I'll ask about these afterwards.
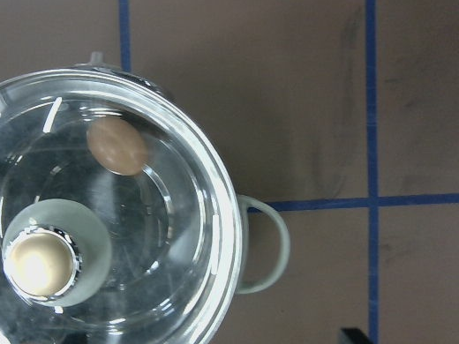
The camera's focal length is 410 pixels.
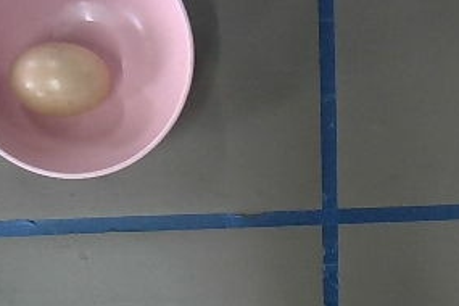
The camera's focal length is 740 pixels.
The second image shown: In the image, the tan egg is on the left.
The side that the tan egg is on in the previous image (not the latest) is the left.
